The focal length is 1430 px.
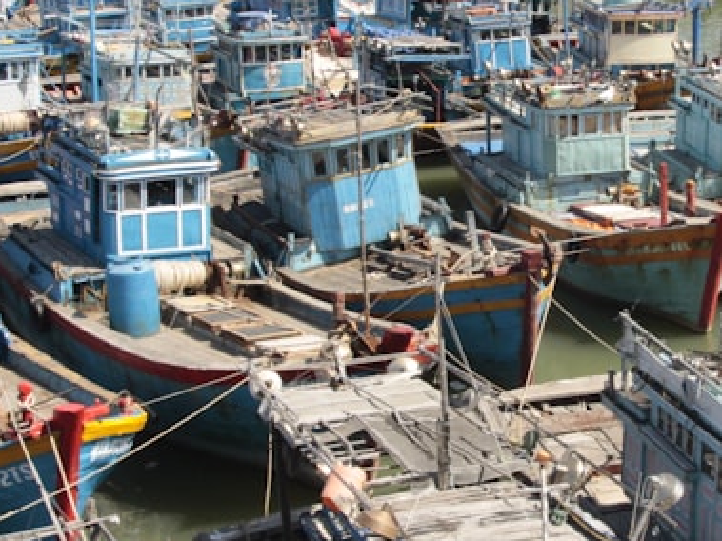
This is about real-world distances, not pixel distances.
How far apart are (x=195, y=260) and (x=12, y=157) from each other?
37.8 ft

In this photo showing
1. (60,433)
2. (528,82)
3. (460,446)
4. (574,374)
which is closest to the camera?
(460,446)

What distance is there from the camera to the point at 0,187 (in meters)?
30.0

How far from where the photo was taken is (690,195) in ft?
79.1

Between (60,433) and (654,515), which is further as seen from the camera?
(60,433)

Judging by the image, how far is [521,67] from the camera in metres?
35.5

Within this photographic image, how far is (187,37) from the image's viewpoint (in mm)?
41484

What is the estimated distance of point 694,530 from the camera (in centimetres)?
1286

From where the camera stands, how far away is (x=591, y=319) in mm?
25240

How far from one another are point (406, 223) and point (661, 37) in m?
16.5

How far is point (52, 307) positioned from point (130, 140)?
2.93 metres

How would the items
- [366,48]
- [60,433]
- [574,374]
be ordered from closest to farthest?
1. [60,433]
2. [574,374]
3. [366,48]

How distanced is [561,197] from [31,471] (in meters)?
13.2

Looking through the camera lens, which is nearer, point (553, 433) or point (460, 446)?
point (460, 446)

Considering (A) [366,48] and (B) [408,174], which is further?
(A) [366,48]

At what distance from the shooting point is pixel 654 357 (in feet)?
43.9

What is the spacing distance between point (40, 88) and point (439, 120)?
9.58 metres

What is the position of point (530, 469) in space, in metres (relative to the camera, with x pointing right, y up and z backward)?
(1.38, -1.61, -11.60)

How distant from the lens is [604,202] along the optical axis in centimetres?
2620

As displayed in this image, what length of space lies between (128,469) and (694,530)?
9.75 meters

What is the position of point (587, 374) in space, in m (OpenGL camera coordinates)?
(3.75, -1.72, -23.56)

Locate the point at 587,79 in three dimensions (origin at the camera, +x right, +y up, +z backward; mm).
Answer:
(4466, 3782, -27922)

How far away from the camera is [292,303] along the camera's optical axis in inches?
850
